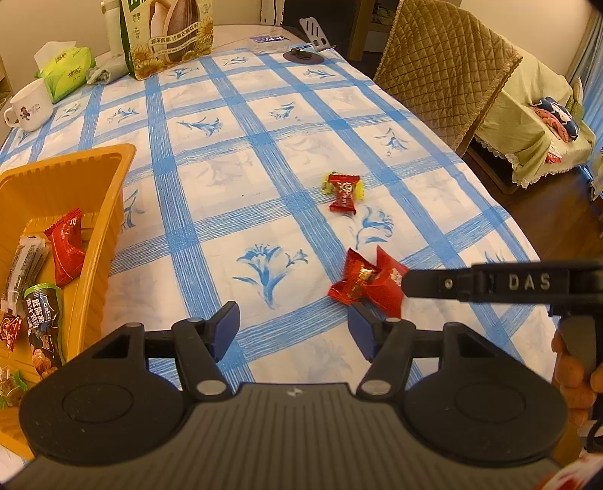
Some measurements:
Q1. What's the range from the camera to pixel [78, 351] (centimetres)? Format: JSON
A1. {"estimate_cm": 11.9}

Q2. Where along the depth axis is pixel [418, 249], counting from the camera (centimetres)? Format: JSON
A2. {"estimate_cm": 26.4}

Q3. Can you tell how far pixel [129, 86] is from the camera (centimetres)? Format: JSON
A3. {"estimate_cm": 40.9}

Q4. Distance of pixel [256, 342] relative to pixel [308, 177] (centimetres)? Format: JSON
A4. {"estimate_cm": 18.2}

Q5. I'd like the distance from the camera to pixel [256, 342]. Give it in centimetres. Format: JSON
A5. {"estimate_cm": 20.1}

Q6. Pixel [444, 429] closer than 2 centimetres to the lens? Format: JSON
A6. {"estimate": false}

